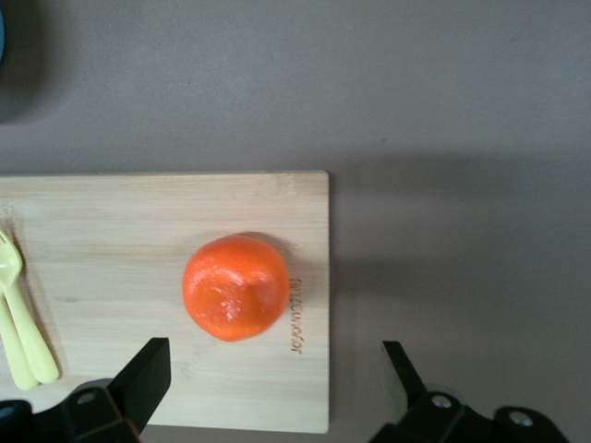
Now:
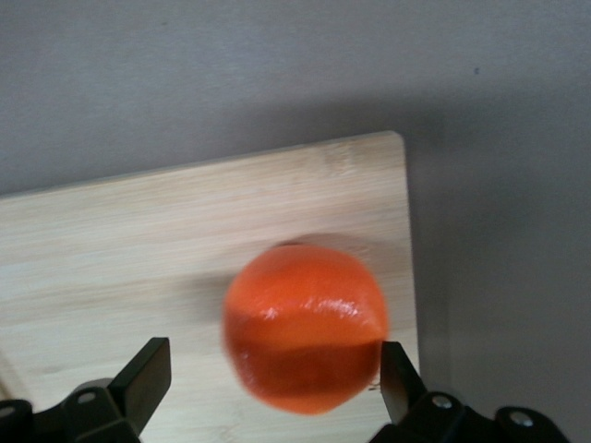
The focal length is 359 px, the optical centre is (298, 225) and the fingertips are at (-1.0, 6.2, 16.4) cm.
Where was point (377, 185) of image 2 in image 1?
[308, 204]
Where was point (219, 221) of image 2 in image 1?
[203, 212]
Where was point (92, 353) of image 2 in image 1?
[102, 292]
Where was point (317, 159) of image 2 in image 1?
[271, 181]
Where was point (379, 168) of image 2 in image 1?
[311, 193]
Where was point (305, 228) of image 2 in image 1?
[258, 225]
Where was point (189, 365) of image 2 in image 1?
[168, 312]
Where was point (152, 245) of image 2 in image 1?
[157, 221]
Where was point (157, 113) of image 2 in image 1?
[175, 136]
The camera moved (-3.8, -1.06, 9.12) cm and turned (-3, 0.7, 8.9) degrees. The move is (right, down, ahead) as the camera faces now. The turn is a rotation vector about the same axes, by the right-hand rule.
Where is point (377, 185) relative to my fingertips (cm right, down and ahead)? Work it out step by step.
In image 1: (308, 204)
Lens distortion: small
With the camera's turn undone = (308, 204) rotated by (3, -0.7, -8.9) degrees = (299, 184)
Parallax in x = 299 - 377 = -78 px
Pixels from centre = 299 - 298 = 1 px
Depth = (focal length · move right - pixels from centre · move ahead) / parallax = (359 · (-3.8) - 1 · 9.12) / (-78) = (-1364.2 - 9.12) / (-78) = -1373.32 / (-78) = 17.6 cm
Right of the camera = (x - centre x) · depth / focal length = (377 - 298) · 17.6 / 359 = 3.9 cm
Down from the camera = (y - centre y) · depth / focal length = (185 - 225) · 17.6 / 359 = -2.0 cm
From the fingertips = (right, down, depth) - fingertips = (3.9, -2.0, 17.6) - (-1.0, 6.2, 16.4) = (4.9, -8.2, 1.2) cm
Would the fingertips close on that exact spot? no
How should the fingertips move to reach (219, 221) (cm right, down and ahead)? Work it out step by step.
In image 1: (203, 212)
Lens distortion: small
With the camera's turn undone = (203, 212) rotated by (3, -0.7, -8.9) degrees = (196, 208)
Parallax in x = 196 - 219 = -23 px
Pixels from centre = 196 - 298 = -102 px
Depth = (focal length · move right - pixels from centre · move ahead) / parallax = (359 · (-3.8) - (-102) · 9.12) / (-23) = (-1364.2 - (-930.24)) / (-23) = -433.96 / (-23) = 18.9 cm
Right of the camera = (x - centre x) · depth / focal length = (219 - 298) · 18.9 / 359 = -4.2 cm
Down from the camera = (y - centre y) · depth / focal length = (221 - 225) · 18.9 / 359 = -0.2 cm
From the fingertips = (right, down, depth) - fingertips = (-4.2, -0.2, 18.9) - (-1.0, 6.2, 16.4) = (-3.2, -6.4, 2.5) cm
Would the fingertips close on that exact spot? no
